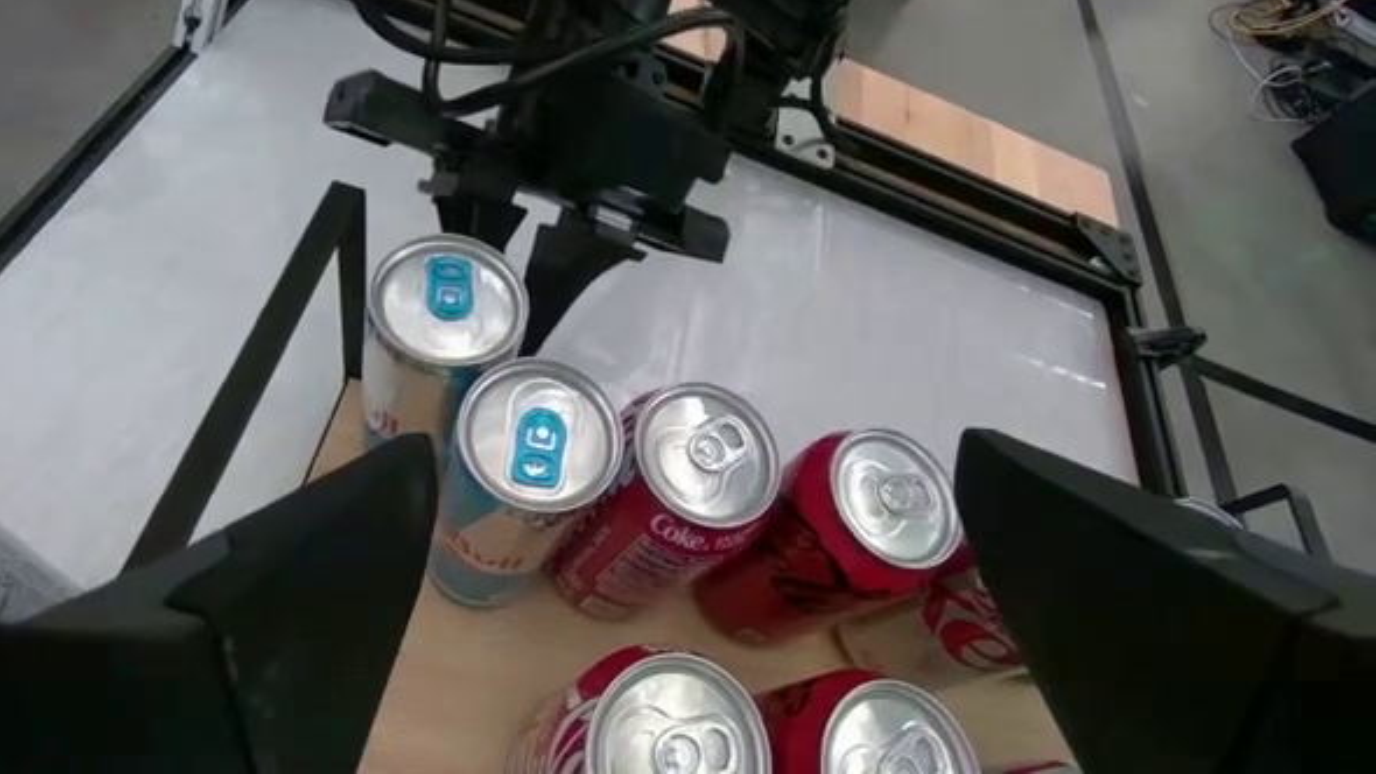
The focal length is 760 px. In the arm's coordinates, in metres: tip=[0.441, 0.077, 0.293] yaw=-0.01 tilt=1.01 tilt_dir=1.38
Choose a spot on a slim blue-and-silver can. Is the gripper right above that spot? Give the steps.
Slim blue-and-silver can: pixel (446, 308)
Going straight down, the gripper lands at: (488, 743)
Error right in the picture ~ -0.042 m
Error up in the picture ~ 0.106 m
Picture right, in the arm's axes = (cos(yaw), sin(yaw)) = (cos(-0.01), sin(-0.01)) = (1.000, -0.010)
Picture up, in the arm's axes = (-sin(yaw), cos(yaw)) = (0.010, 1.000)
Move = error right * picture right + error up * picture up = -0.042 * (1.000, -0.010) + 0.106 * (0.010, 1.000) = (-0.041, 0.106) m
New position = tip + move = (0.441, 0.077) + (-0.041, 0.106) = (0.400, 0.183) m
Distance to move = sqrt((-0.041)**2 + 0.106**2) = 0.114 m
Lined up (within 0.02 m)? 0.114 >= 0.02, so no
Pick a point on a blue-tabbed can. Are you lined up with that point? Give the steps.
Blue-tabbed can: pixel (539, 446)
Going straight down, the gripper lands at: (488, 743)
Error right in the picture ~ -0.008 m (measured in the arm's xy plane; from this camera angle, the point appears right of the landing spot)
Error up in the picture ~ 0.063 m
Picture right, in the arm's axes = (cos(yaw), sin(yaw)) = (cos(-0.01), sin(-0.01)) = (1.000, -0.010)
Picture up, in the arm's axes = (-sin(yaw), cos(yaw)) = (0.010, 1.000)
Move = error right * picture right + error up * picture up = -0.008 * (1.000, -0.010) + 0.063 * (0.010, 1.000) = (-0.007, 0.063) m
New position = tip + move = (0.441, 0.077) + (-0.007, 0.063) = (0.434, 0.140) m
Distance to move = sqrt((-0.007)**2 + 0.063**2) = 0.063 m
Lined up (within 0.02 m)? 0.063 >= 0.02, so no
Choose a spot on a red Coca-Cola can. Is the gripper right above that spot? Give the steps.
Red Coca-Cola can: pixel (854, 544)
Going straight down, the gripper lands at: (488, 743)
Error right in the picture ~ 0.109 m
Error up in the picture ~ 0.052 m
Picture right, in the arm's axes = (cos(yaw), sin(yaw)) = (cos(-0.01), sin(-0.01)) = (1.000, -0.010)
Picture up, in the arm's axes = (-sin(yaw), cos(yaw)) = (0.010, 1.000)
Move = error right * picture right + error up * picture up = 0.109 * (1.000, -0.010) + 0.052 * (0.010, 1.000) = (0.110, 0.051) m
New position = tip + move = (0.441, 0.077) + (0.110, 0.051) = (0.551, 0.128) m
Distance to move = sqrt(0.110**2 + 0.051**2) = 0.121 m
Lined up (within 0.02 m)? 0.121 >= 0.02, so no
